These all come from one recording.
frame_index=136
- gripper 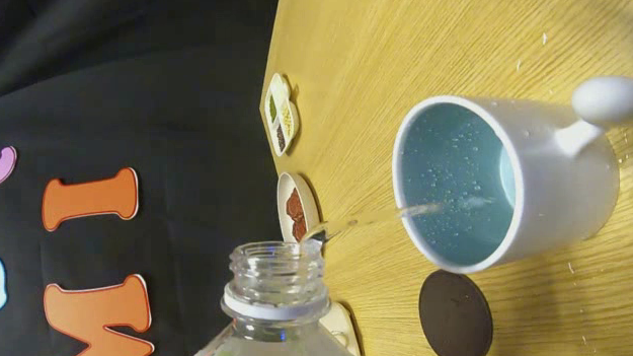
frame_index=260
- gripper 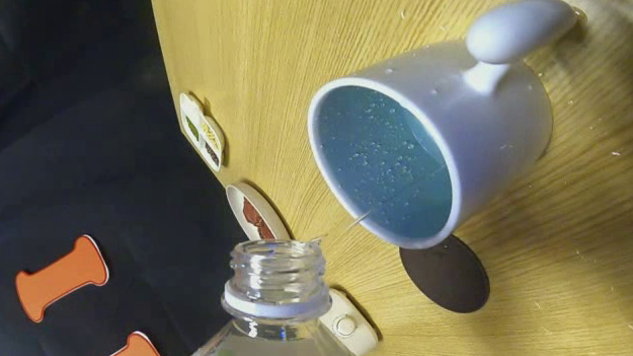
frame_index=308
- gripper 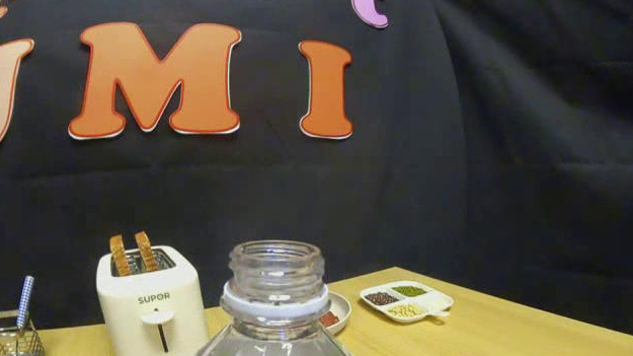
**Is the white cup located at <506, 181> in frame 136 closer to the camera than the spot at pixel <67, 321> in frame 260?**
yes

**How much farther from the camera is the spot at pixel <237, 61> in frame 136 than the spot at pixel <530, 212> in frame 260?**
859 millimeters

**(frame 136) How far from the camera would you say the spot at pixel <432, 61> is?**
261 millimeters

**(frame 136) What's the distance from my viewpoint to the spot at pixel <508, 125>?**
94 millimeters

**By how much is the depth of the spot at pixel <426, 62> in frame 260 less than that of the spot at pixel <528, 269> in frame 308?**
814 millimeters

